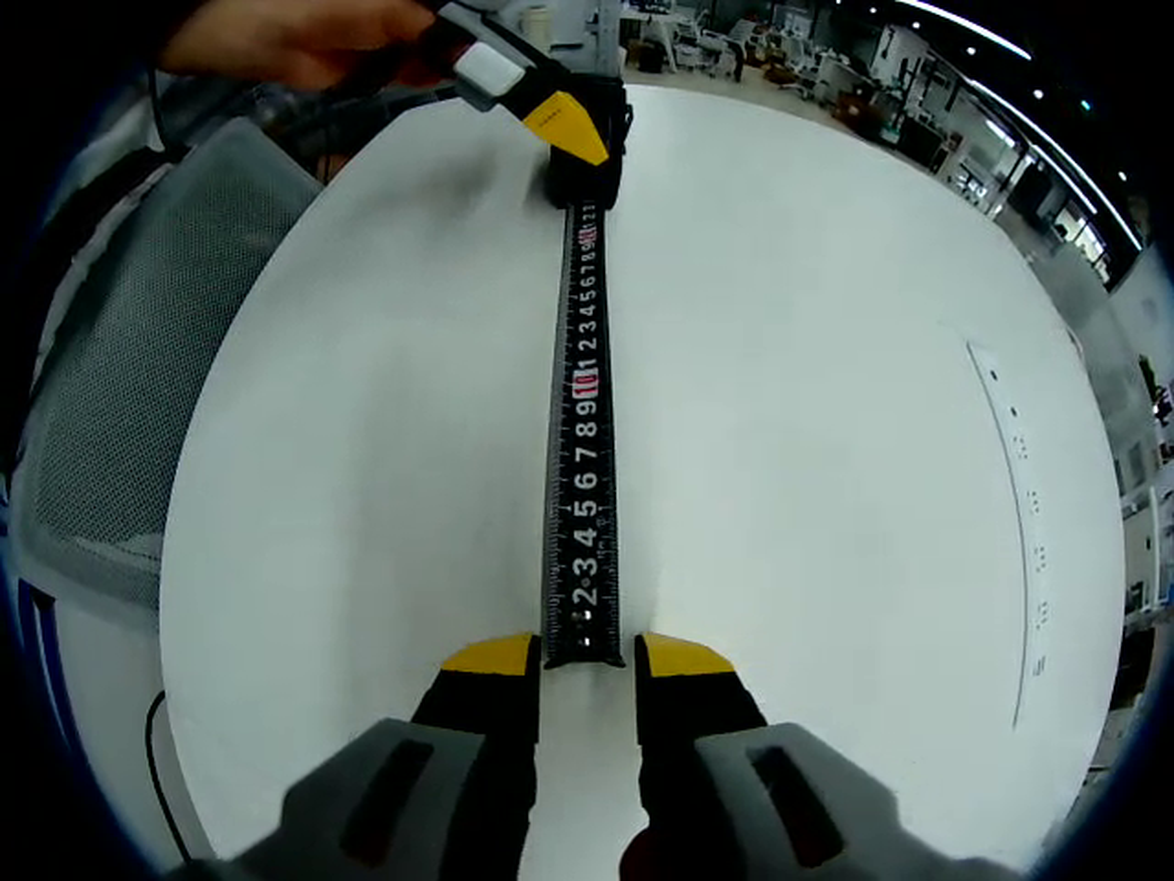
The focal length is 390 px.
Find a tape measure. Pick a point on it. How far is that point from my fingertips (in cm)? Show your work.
Where the fingertips would meet: at (606, 630), depth ≈ 12.5 cm
Tape measure: at (580, 586), depth ≈ 12.1 cm
Forward = object depth - fingertip depth = 12.1 - 12.5 = -0.4 cm
Right of the fingertips ≈ -0.9 cm
Down from the fingertips ≈ -1.8 cm
Straight-line distance = √(forward² + right² + down²) = √((-0.4)² + (-0.9)² + (-1.8)²) = 2.1 cm
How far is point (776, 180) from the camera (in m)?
0.247
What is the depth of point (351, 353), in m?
0.171
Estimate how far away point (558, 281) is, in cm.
18.7
